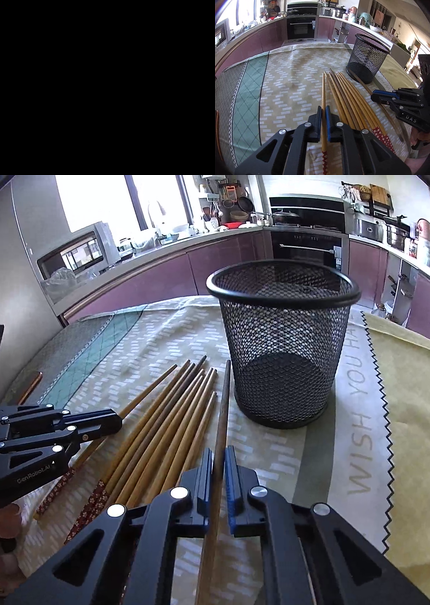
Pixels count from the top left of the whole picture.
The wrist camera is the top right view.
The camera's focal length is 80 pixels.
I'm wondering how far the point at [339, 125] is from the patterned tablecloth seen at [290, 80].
approximately 130 millimeters
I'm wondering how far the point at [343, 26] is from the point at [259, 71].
approximately 1698 millimeters
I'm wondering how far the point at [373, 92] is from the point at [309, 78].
approximately 137 millimeters
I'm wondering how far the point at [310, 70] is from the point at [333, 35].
approximately 2024 millimeters
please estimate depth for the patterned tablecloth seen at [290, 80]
approximately 162 millimeters
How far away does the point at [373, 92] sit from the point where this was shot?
approximately 145 millimeters
